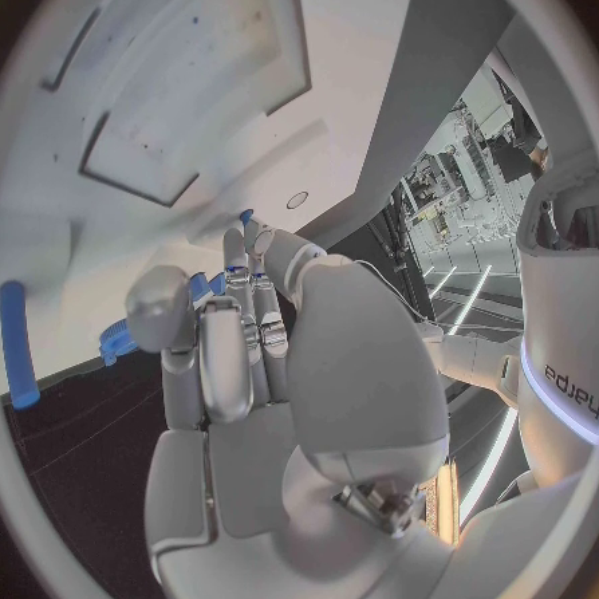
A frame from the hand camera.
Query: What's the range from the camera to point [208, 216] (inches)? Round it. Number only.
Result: 4
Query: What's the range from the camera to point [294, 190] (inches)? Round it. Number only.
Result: 6
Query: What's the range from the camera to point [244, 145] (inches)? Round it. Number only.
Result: 3
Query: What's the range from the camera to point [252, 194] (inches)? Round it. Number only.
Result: 5
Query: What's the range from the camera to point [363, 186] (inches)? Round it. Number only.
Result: 10
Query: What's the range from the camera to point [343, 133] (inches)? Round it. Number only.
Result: 4
